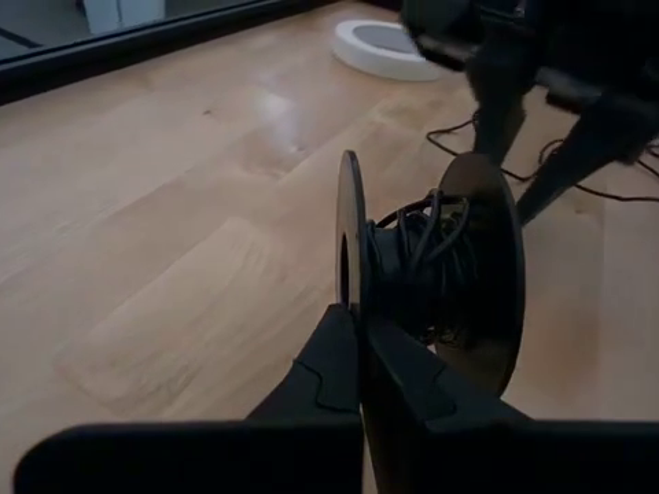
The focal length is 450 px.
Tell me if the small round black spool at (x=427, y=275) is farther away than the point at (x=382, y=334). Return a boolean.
true
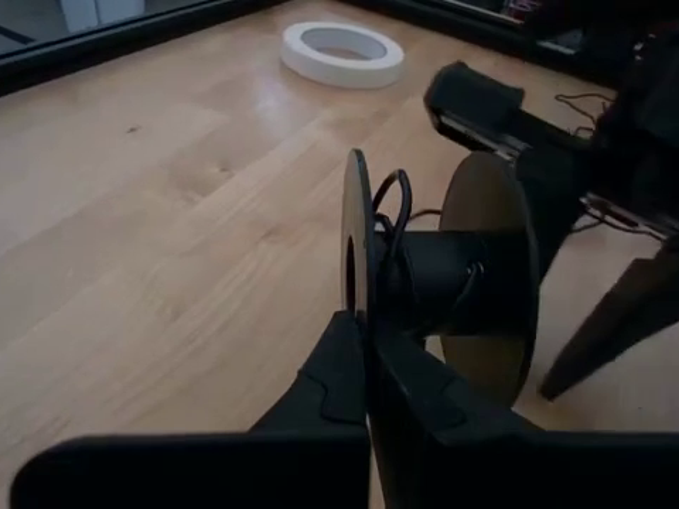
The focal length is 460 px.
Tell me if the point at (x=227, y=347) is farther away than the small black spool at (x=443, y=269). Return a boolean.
true
